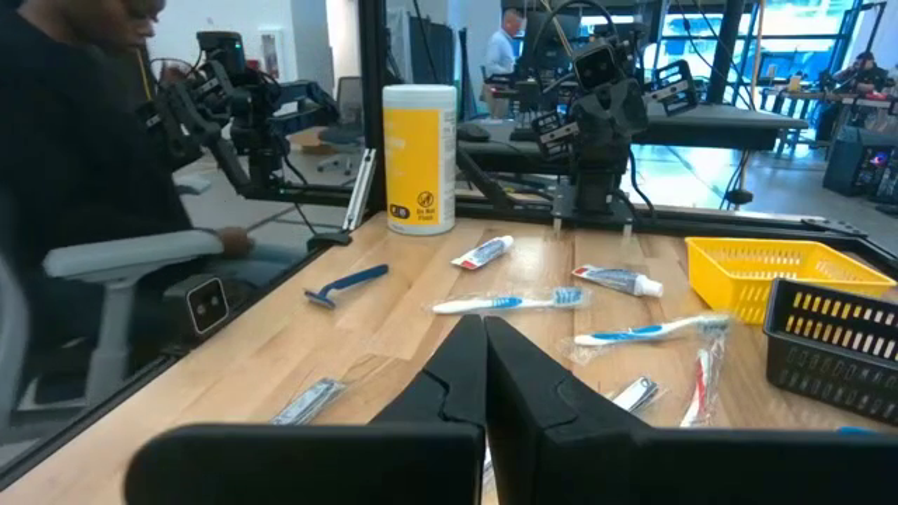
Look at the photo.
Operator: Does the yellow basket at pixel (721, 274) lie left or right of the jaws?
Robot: right
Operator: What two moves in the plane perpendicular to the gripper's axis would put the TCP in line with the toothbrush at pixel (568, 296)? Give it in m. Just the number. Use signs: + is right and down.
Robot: [0.125, 0.163]
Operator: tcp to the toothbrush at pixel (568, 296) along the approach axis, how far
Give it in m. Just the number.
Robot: 0.358
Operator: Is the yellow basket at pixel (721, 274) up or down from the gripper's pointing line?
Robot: down
